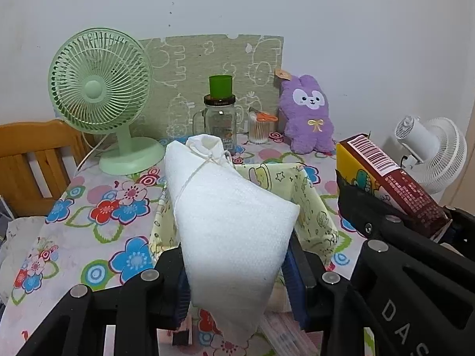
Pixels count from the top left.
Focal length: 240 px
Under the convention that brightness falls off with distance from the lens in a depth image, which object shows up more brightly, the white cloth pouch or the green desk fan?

The white cloth pouch.

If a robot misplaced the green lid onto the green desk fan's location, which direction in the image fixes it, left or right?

Right.

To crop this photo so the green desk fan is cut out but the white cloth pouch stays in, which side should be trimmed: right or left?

Left.

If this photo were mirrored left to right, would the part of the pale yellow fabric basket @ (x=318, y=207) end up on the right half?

No.

